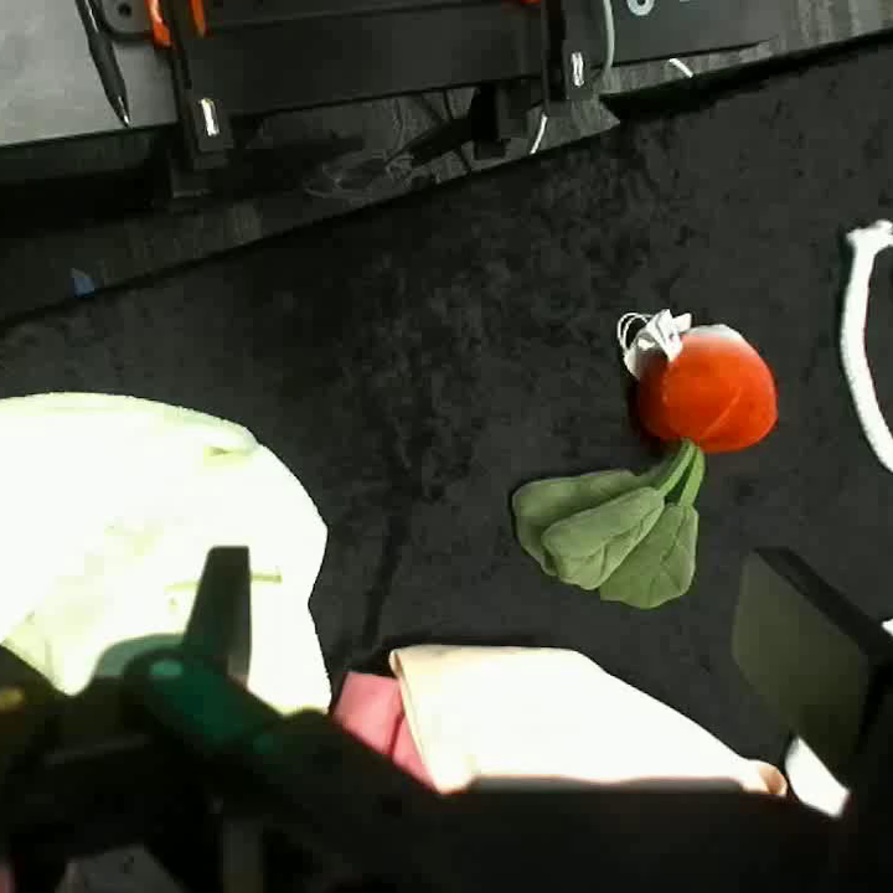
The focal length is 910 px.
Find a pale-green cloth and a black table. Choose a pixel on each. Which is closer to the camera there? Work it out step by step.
Pale-green cloth: pixel (26, 521), depth ≈ 47.6 cm
Black table: pixel (423, 299), depth ≈ 54.5 cm
Comparison: 47.6 < 54.5
Answer: pale-green cloth
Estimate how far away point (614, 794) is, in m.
0.095
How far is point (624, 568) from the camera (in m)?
0.580
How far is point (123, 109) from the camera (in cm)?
50.6
